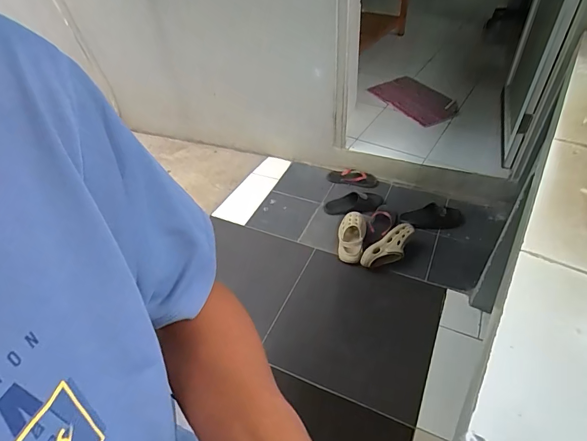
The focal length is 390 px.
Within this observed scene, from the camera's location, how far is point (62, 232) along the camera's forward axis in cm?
20.5

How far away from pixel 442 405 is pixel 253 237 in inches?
42.28

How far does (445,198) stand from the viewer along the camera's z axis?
203.4 cm

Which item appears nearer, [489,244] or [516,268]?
[516,268]

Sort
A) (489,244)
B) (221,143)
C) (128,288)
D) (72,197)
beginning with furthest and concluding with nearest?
1. (221,143)
2. (489,244)
3. (128,288)
4. (72,197)

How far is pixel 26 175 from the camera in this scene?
7.42 inches

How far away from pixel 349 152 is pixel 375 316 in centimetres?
96.1

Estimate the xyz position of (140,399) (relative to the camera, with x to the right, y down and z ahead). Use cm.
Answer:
(-10.1, 11.7, 25.4)

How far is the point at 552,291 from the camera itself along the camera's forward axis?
0.616m

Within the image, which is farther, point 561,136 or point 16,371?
point 561,136

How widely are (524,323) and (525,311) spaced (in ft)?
0.076

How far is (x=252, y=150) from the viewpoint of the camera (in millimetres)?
2406

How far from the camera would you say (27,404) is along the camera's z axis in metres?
0.188

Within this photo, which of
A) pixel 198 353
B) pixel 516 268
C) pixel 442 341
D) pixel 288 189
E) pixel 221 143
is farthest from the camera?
pixel 221 143

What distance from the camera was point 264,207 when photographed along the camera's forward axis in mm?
2035

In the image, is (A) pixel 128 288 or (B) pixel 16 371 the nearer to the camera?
(B) pixel 16 371

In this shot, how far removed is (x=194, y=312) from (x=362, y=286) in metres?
1.455

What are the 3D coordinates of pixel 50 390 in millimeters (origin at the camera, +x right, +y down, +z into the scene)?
(-126, 88, 201)

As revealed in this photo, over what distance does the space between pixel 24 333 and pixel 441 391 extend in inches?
58.19

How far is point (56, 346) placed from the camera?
20.4 centimetres

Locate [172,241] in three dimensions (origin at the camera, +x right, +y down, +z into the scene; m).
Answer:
(-0.093, 0.016, 0.296)

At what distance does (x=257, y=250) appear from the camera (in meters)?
1.888

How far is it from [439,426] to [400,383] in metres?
0.190
